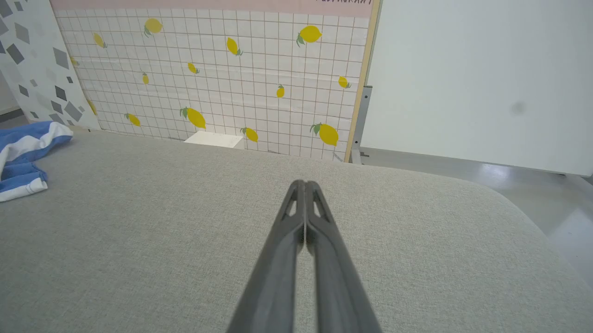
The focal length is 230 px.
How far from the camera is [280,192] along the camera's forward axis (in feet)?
1.143

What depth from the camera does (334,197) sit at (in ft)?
1.136

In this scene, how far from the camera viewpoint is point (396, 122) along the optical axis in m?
1.024

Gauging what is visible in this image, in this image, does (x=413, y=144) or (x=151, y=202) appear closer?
(x=151, y=202)

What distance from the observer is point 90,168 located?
1.239 feet

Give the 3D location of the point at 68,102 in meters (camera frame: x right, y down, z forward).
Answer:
(-1.127, -0.311, 1.090)

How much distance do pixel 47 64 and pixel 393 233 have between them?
5.085 ft

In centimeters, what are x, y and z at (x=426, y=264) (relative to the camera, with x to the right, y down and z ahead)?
(14.9, 11.4, 25.9)

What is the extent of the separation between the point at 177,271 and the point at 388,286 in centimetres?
21.8

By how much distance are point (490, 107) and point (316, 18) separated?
79.1 cm

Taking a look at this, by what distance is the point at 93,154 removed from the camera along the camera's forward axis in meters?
0.419

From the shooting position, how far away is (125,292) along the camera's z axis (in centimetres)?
21.5

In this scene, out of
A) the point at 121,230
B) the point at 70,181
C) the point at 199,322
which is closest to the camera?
the point at 199,322

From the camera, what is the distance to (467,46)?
828 millimetres

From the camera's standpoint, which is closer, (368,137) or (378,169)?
(378,169)

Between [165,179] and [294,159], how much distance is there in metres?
0.225

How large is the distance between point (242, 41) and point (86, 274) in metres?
0.797

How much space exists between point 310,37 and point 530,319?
0.819m

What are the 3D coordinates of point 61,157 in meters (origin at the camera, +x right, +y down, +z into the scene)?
(-0.437, -0.014, 0.410)

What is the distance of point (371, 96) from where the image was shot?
98.5 cm

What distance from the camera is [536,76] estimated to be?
2.722ft

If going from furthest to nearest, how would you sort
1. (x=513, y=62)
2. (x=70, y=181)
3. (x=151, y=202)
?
(x=513, y=62), (x=70, y=181), (x=151, y=202)

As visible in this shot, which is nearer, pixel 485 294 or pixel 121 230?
pixel 485 294
